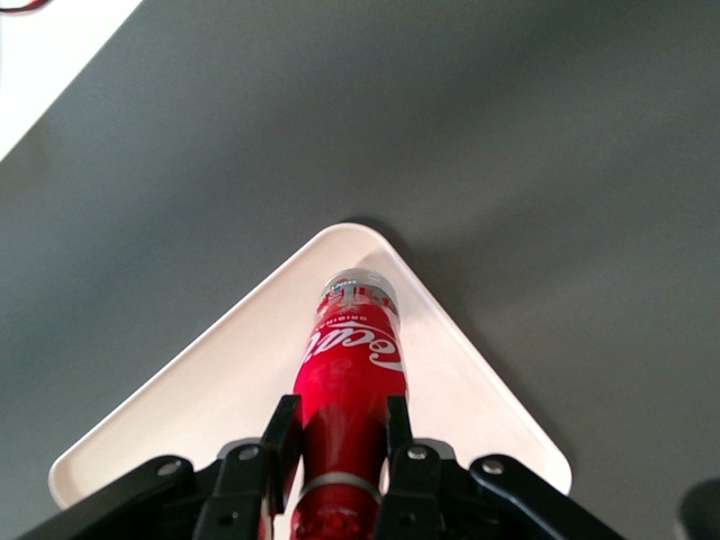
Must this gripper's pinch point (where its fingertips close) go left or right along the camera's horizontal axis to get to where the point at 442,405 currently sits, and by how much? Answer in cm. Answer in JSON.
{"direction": "right", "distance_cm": 6.7}

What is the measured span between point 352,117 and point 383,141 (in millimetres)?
26

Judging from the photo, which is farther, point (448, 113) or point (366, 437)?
point (448, 113)

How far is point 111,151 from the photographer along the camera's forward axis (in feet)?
1.029

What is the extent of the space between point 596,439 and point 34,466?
0.465 meters

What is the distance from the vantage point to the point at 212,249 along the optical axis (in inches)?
12.65

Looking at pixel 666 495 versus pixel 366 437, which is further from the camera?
pixel 666 495

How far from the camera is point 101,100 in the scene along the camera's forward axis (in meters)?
0.307

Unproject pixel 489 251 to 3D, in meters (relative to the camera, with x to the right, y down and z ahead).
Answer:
(0.086, -0.013, 0.298)

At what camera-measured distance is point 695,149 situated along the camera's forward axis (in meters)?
0.269

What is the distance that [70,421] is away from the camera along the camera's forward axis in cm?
36.3

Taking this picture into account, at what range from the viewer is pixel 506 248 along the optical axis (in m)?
0.296

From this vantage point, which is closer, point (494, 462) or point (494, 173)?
point (494, 462)

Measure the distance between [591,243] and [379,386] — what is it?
0.682 feet

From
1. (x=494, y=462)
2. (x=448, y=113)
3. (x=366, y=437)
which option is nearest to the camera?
(x=494, y=462)

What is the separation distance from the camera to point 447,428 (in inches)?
12.72

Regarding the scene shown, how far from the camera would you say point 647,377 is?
0.300m

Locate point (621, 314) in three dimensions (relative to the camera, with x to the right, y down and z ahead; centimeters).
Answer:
(17.5, 3.0, 29.4)

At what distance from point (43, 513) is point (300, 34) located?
459 mm

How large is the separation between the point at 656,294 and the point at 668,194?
6.6 centimetres

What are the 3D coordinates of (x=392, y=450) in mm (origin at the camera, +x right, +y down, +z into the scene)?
(7, 47, 114)

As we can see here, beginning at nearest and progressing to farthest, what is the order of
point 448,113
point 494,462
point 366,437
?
point 494,462 → point 366,437 → point 448,113

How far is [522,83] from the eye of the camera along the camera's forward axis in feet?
0.901

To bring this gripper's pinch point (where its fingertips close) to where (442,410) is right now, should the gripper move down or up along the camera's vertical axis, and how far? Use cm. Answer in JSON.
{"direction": "down", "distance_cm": 5.0}

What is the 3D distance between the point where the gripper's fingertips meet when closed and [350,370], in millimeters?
18

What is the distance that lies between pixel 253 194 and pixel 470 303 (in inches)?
6.80

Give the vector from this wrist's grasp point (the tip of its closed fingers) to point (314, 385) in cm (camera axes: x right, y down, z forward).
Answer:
(-0.8, -1.3, -0.1)
